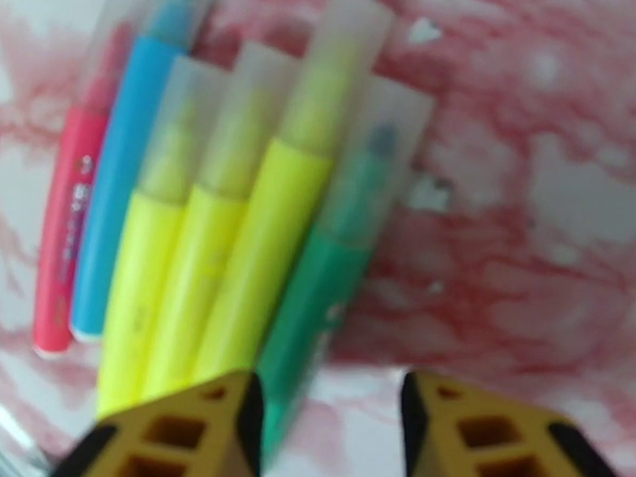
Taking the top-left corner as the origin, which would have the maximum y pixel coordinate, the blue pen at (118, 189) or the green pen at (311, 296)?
The green pen
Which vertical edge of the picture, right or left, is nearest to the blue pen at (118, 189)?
Left
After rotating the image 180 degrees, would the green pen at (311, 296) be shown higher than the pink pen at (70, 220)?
Yes
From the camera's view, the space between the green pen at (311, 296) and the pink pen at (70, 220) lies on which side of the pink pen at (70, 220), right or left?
Right
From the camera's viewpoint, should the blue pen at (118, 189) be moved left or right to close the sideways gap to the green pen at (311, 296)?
Right
